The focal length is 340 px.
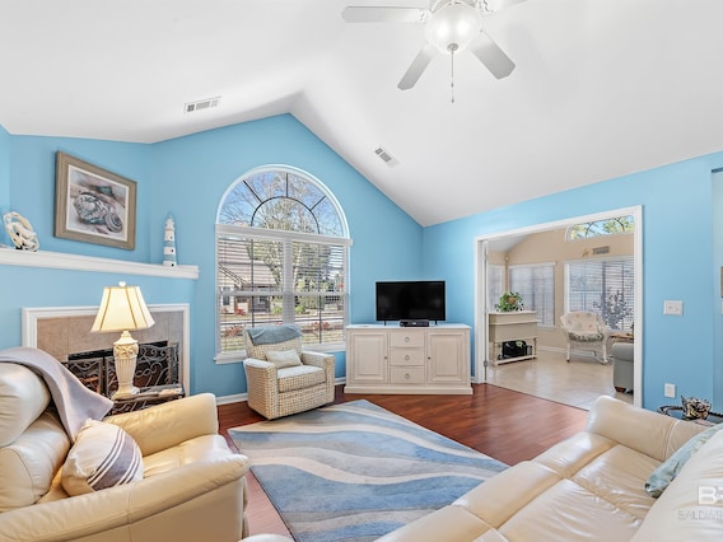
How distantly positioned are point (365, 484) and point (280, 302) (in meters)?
2.53

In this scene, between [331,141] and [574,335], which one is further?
[574,335]

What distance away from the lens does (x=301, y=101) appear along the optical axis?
154 inches

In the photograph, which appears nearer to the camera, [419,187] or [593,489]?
[593,489]

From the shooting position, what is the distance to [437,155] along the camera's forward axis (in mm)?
3834

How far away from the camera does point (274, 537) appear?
90cm

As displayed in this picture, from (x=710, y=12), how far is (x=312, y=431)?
3971 millimetres

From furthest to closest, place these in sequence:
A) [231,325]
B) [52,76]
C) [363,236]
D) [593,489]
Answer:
[363,236] > [231,325] > [52,76] > [593,489]

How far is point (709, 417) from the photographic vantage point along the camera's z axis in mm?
2224

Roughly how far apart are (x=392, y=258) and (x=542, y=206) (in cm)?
215

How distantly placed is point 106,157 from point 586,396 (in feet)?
18.0

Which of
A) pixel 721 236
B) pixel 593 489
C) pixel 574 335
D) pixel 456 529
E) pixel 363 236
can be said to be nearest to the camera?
pixel 456 529

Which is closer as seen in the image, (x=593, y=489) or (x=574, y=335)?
(x=593, y=489)

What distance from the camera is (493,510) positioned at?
118 centimetres

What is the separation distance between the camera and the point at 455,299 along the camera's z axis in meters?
4.85

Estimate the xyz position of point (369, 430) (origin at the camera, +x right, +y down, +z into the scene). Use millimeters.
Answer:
(79, 1405, 2976)

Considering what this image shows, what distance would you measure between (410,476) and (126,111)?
3.33 m

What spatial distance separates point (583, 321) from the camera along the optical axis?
604cm

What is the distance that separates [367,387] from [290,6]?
3.74 m

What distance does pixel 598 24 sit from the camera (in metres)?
2.14

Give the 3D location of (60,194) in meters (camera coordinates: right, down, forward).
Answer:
(-2.25, -0.58, 2.64)

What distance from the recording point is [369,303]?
15.9 feet

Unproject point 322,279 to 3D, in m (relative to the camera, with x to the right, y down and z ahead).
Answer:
(-0.51, 0.11, 4.57)
